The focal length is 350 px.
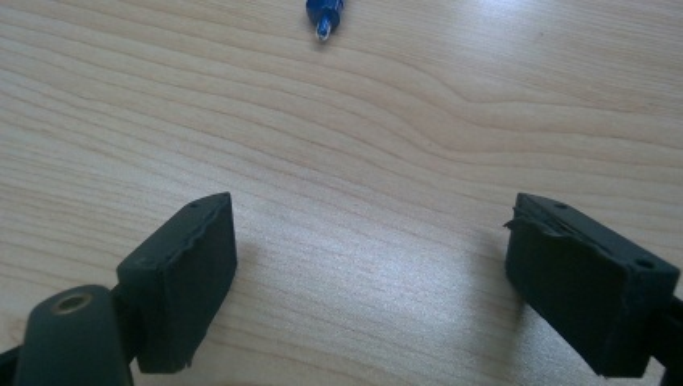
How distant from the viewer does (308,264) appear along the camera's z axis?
104 mm

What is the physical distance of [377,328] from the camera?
3.77 inches

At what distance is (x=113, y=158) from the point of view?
12.1cm

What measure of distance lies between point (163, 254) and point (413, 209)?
7.4cm

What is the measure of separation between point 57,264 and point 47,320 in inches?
2.52

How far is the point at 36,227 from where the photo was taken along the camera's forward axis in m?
0.109

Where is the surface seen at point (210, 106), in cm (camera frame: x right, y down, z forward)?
(-5.0, -3.3, 13.2)

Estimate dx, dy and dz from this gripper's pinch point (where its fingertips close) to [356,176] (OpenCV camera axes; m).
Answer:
(-0.004, -0.012, 0.006)

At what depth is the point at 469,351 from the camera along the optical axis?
0.306ft

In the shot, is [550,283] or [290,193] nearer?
[550,283]

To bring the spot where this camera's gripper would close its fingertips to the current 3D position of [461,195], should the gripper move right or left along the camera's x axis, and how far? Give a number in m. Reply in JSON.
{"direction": "right", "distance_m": 0.031}

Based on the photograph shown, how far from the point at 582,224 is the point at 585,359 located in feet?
0.085

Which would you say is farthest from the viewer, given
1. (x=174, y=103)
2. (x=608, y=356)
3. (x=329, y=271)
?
(x=174, y=103)

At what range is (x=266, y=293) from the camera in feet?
0.329

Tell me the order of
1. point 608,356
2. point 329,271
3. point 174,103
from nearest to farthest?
point 608,356, point 329,271, point 174,103

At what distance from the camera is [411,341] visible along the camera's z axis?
3.71 inches

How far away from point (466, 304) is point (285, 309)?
0.167ft

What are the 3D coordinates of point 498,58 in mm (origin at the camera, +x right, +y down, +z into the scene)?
(65, -56, 144)

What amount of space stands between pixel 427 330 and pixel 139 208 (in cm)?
9.6

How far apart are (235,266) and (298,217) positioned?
0.078ft

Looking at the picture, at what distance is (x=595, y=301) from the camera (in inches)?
2.51

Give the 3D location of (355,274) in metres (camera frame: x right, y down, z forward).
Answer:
(0.004, 0.024, 0.103)

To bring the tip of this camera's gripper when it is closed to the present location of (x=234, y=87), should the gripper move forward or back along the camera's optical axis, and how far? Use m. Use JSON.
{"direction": "forward", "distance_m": 0.025}

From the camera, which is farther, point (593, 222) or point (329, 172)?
point (329, 172)

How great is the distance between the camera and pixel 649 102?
13.3cm

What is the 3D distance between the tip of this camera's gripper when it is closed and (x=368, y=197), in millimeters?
5

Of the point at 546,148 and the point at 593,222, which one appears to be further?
the point at 546,148
